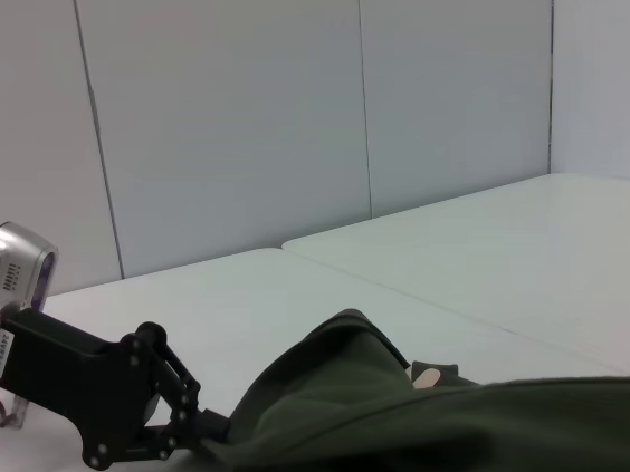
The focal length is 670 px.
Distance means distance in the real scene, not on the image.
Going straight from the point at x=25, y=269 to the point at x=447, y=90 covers 30.0 inches.
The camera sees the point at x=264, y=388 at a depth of 17.4 inches.
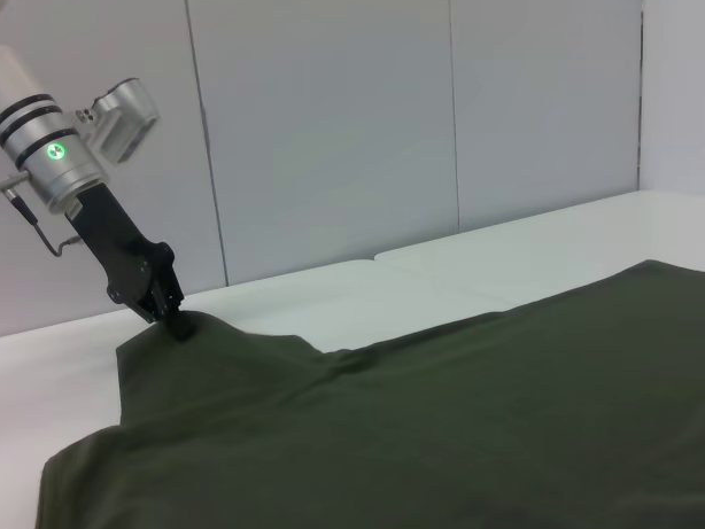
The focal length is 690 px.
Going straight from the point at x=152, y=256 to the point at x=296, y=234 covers 12.1 inches.
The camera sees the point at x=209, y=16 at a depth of 33.5 inches.
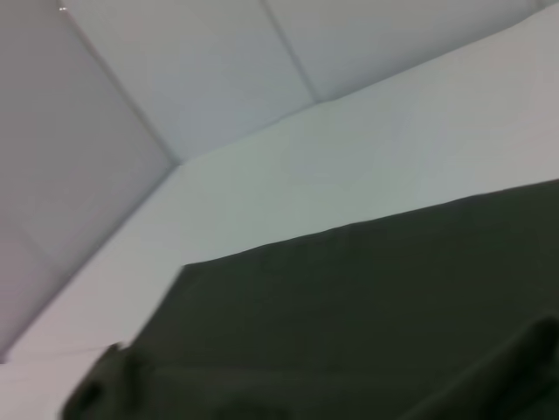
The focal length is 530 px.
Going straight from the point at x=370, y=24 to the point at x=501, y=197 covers 20.2 inches.
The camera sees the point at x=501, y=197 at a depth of 18.2 inches.
